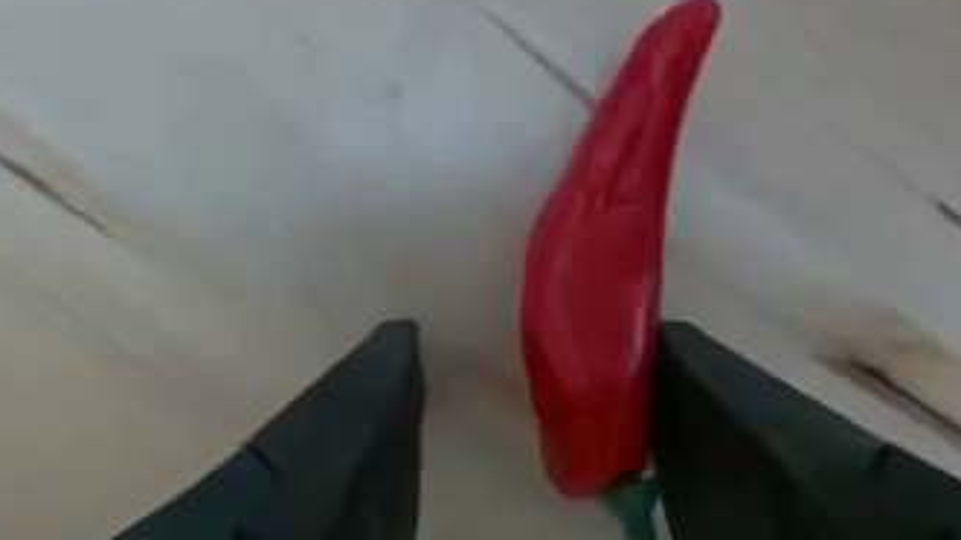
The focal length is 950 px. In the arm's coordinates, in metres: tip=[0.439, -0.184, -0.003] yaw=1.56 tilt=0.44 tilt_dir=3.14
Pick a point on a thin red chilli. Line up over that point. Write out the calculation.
Thin red chilli: at (608, 262)
Spot straight below the gripper: (534, 369)
Error right in the image ≈ 0.007 m
Error up in the image ≈ 0.012 m
Image right, in the arm's axes = (cos(yaw), sin(yaw)) = (cos(1.56), sin(1.56)) = (0.011, 1.000)
Image up, in the arm's axes = (-sin(yaw), cos(yaw)) = (-1.000, 0.011)
Move = error right × image right + error up × image up = 0.007 × (0.011, 1.000) + 0.012 × (-1.000, 0.011) = (-0.012, 0.007) m
Goal = tip + move = (0.439, -0.184) + (-0.012, 0.007) = (0.427, -0.177) m
Length of the move = √((-0.012)² + 0.007²) = 0.014 m
Lined up before the move (within 0.02 m)? 0.014 < 0.02, so yes
